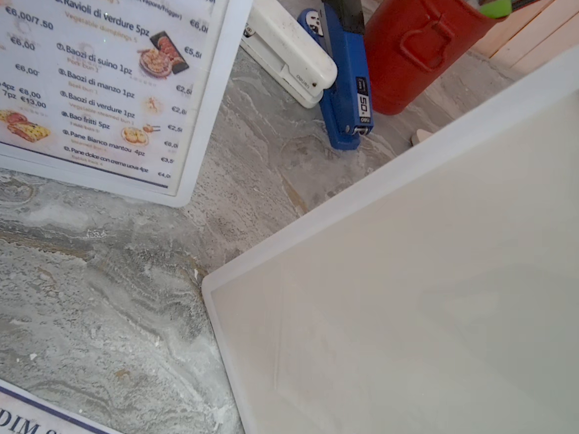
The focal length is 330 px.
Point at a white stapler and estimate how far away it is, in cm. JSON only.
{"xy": [280, 45], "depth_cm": 29.2}
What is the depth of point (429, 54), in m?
0.30
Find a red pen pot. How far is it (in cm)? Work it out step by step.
Position in the image: (424, 27)
Opposite edges: (380, 5), (442, 71)
Size in pixels = √((442 − 380)² + (71 − 5)²) = 91 px
Real size ≈ 8.1 cm
Distance = focal length × real size ÷ size in pixels = 330 × 8.1 ÷ 91 = 29.4 cm
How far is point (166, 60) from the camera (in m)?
0.17
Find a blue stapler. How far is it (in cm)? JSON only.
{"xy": [335, 25], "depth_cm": 30.7}
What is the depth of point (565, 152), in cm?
9.4
